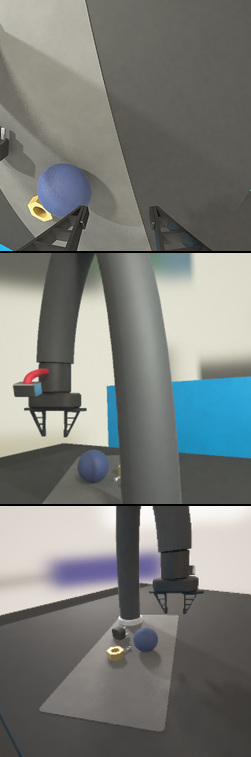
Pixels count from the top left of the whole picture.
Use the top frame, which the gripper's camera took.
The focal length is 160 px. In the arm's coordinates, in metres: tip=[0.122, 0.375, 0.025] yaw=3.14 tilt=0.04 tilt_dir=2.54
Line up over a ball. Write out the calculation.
Ball: at (63, 189)
Where the gripper would land: (120, 150)
Offset right in the picture ≈ -0.057 m
Offset up in the picture ≈ -0.016 m
Picture right, in the arm's axes = (cos(yaw), sin(yaw)) = (cos(3.14), sin(3.14)) = (-1.000, 0.002)
Picture up, in the arm's axes = (-sin(yaw), cos(yaw)) = (-0.002, -1.000)
Move = offset right * picture right + offset up * picture up = -0.057 * (-1.000, 0.002) + (-0.016) * (-0.002, -1.000) = (0.057, 0.016) m
New position = tip + move = (0.122, 0.375) + (0.057, 0.016) = (0.179, 0.391) m
Distance to move = sqrt(0.057^2 + 0.016^2) = 0.059 m
Lined up before moving (within 0.02 m)? 0.059 >= 0.02, so no
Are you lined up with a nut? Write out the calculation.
Nut: at (38, 210)
Where the gripper would land: (120, 150)
Offset right in the picture ≈ -0.140 m
Offset up in the picture ≈ -0.104 m
Picture right, in the arm's axes = (cos(yaw), sin(yaw)) = (cos(3.14), sin(3.14)) = (-1.000, 0.002)
Picture up, in the arm's axes = (-sin(yaw), cos(yaw)) = (-0.002, -1.000)
Move = offset right * picture right + offset up * picture up = -0.140 * (-1.000, 0.002) + (-0.104) * (-0.002, -1.000) = (0.140, 0.104) m
New position = tip + move = (0.122, 0.375) + (0.140, 0.104) = (0.262, 0.479) m
Distance to move = sqrt(0.140^2 + 0.104^2) = 0.174 m
Lined up (within 0.02 m)? 0.174 >= 0.02, so no
